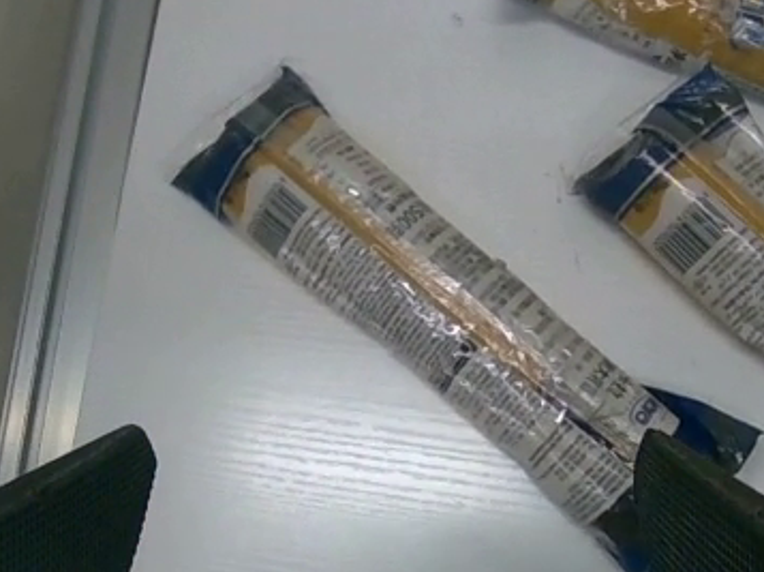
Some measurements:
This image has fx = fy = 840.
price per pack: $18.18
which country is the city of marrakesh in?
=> morocco
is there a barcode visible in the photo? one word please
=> yes
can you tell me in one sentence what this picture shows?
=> a few long plastic-wrapped packages with printed labels are lying on a white surface, with dark gripper fingers at the bottom corners.
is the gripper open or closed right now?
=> it's open
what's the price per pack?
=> the price per pack is $18.18.
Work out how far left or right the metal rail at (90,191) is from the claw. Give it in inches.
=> Left 6.5 inches
